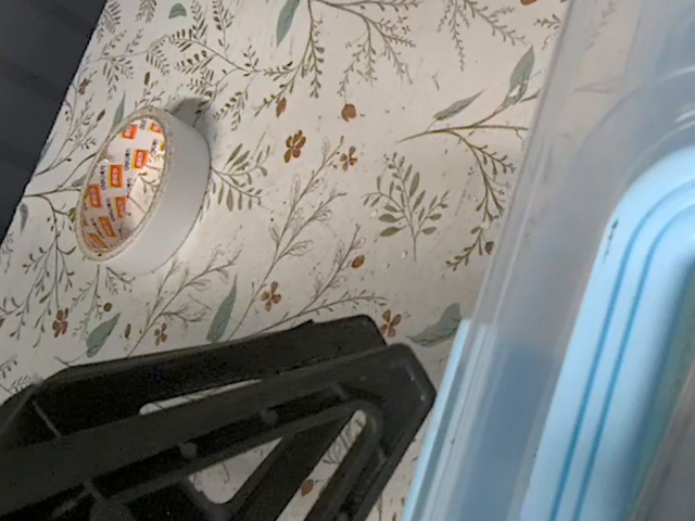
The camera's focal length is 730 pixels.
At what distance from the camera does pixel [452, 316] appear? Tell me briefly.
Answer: Measured from the camera, pixel [452, 316] is 30.7 centimetres away.
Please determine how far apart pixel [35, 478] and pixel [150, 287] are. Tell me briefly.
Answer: As the crow flies, pixel [35, 478] to pixel [150, 287] is 33.8 centimetres.
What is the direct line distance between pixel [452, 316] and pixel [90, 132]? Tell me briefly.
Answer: A straight line from pixel [452, 316] to pixel [90, 132] would be 37.0 centimetres long.
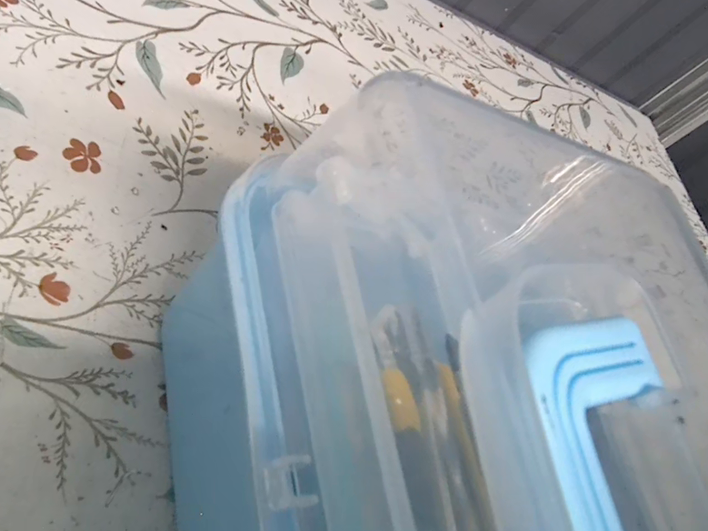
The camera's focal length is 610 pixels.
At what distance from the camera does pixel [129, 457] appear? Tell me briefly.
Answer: Measured from the camera, pixel [129, 457] is 19.3 centimetres away.
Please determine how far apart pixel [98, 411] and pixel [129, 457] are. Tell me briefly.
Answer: As the crow flies, pixel [98, 411] to pixel [129, 457] is 1.8 centimetres.
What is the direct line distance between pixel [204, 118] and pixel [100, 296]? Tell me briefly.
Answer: A straight line from pixel [204, 118] to pixel [100, 296] would be 11.3 centimetres long.
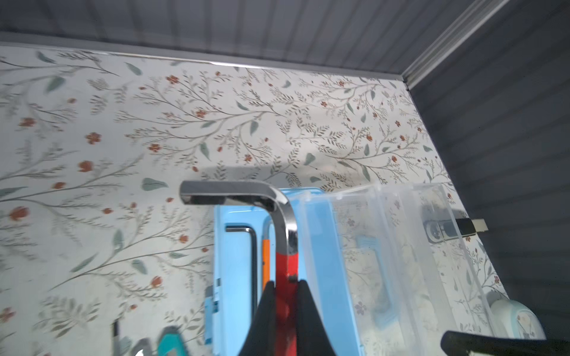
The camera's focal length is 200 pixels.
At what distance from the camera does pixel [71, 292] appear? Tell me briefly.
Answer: Measured from the camera, pixel [71, 292] is 21.8 centimetres away.
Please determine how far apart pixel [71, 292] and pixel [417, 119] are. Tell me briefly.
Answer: As the crow flies, pixel [71, 292] to pixel [417, 119] is 73.7 centimetres.
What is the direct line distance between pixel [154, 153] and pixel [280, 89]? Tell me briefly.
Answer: A straight line from pixel [154, 153] to pixel [280, 89] would be 26.4 centimetres long.
